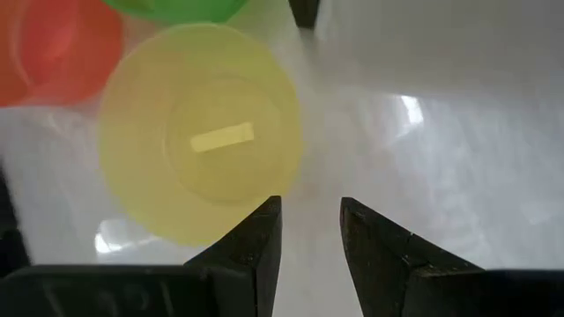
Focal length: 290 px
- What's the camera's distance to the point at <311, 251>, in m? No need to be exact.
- 0.20 meters.
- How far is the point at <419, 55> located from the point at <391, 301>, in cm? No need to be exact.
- 17 centimeters.
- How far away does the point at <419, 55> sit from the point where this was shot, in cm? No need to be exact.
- 19 centimeters.
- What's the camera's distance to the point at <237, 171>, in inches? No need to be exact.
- 8 inches.
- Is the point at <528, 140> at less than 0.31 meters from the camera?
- Yes.
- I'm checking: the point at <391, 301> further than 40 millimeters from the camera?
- Yes.
